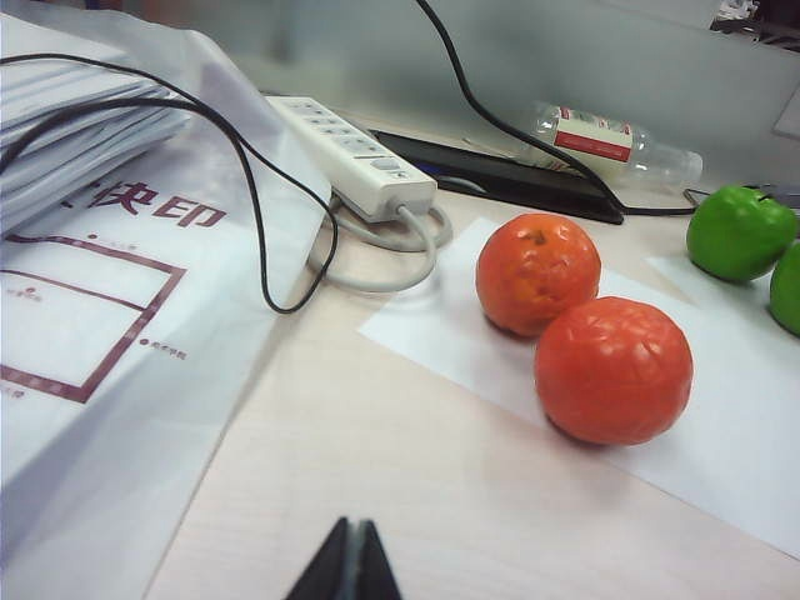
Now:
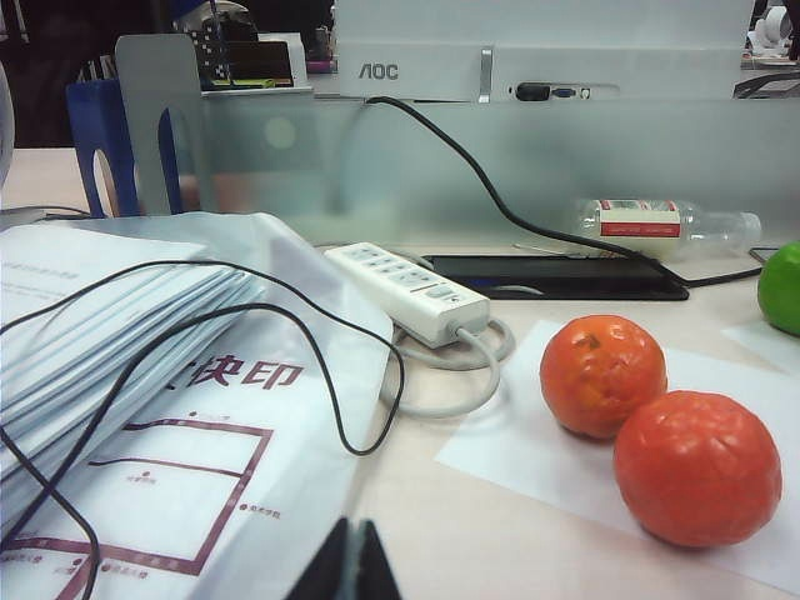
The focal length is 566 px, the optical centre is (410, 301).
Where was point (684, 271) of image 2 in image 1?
[623, 197]
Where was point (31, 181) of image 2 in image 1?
out of view
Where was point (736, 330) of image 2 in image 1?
[660, 260]
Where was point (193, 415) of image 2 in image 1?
[92, 238]
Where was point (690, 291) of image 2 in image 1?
[625, 217]
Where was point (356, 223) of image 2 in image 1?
[300, 77]
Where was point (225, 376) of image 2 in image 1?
[134, 204]
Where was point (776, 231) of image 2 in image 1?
[715, 176]
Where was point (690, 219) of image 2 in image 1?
[641, 146]
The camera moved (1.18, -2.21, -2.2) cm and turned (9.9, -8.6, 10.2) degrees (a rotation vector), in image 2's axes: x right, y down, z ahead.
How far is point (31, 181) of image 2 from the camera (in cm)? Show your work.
Same point in image 1: out of view, so can't triangulate
Estimated depth ~ 95.8 cm
